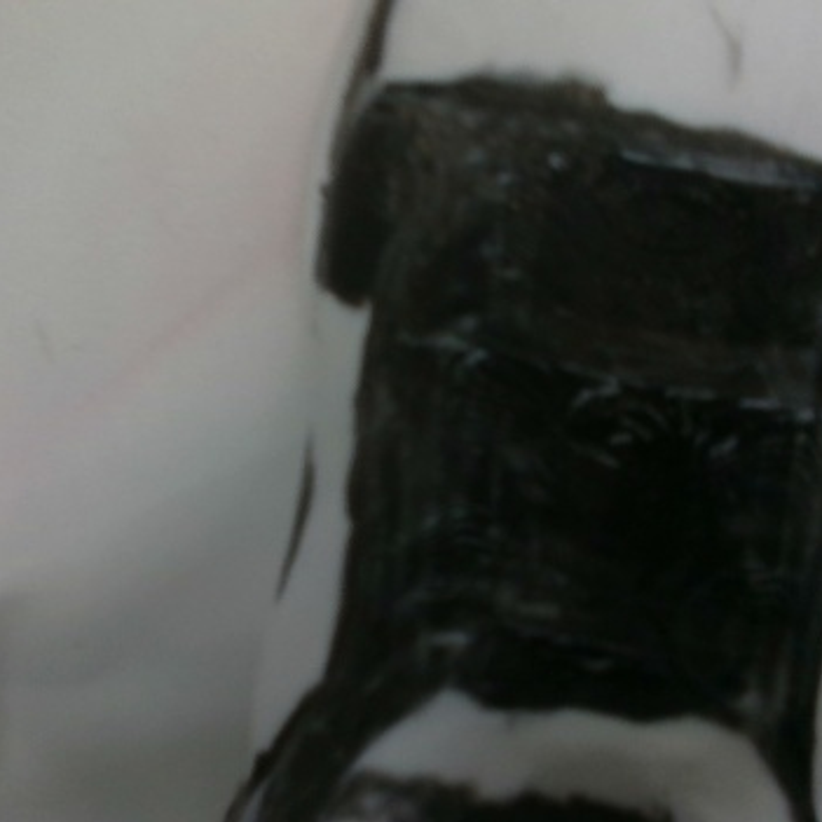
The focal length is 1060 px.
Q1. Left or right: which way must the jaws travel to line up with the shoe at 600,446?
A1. right

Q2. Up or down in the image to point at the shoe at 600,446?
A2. up

